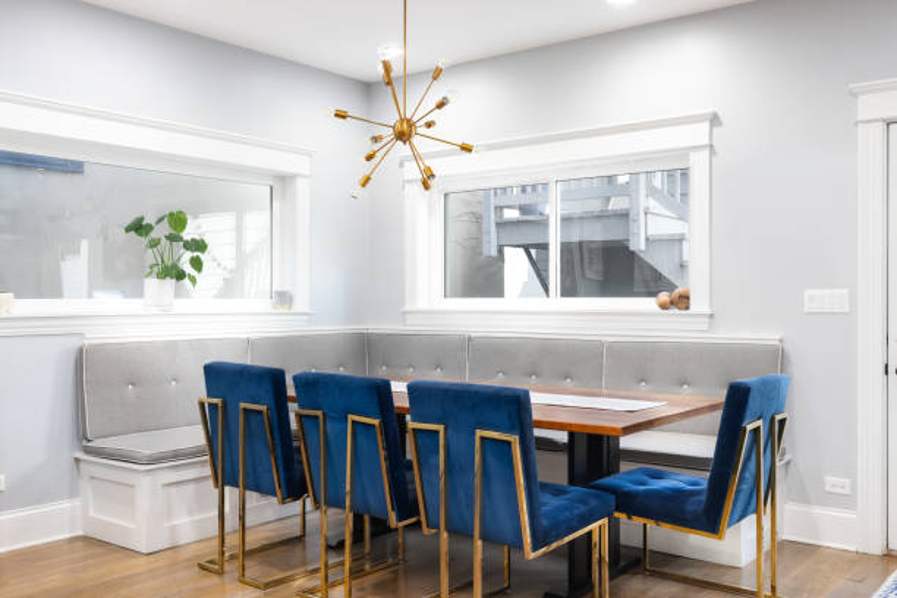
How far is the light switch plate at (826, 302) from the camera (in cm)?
361.7
